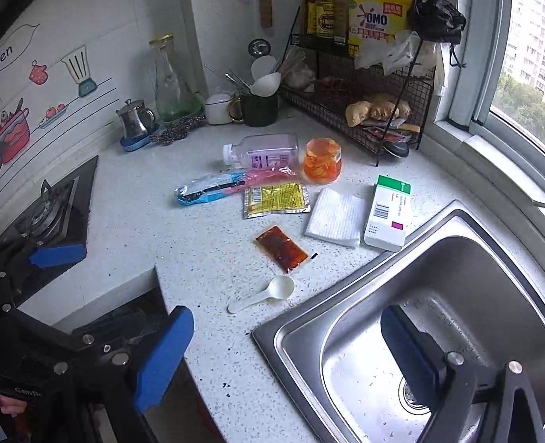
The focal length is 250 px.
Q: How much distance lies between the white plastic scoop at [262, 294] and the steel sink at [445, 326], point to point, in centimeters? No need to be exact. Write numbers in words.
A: forty-two centimetres
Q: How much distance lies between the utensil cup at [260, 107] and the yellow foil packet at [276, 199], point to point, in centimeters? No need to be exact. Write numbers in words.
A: twenty-eight centimetres
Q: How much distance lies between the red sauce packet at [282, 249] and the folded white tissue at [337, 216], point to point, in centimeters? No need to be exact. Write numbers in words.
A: nine centimetres
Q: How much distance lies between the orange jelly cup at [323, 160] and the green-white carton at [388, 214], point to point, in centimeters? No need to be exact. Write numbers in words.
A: thirteen centimetres
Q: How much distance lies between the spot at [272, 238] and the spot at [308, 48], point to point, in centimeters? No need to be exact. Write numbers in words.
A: fifty-one centimetres
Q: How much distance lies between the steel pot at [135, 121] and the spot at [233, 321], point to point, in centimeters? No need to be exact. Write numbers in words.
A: fifty-seven centimetres
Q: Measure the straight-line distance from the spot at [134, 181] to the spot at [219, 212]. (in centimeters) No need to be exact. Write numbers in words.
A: twenty-five centimetres
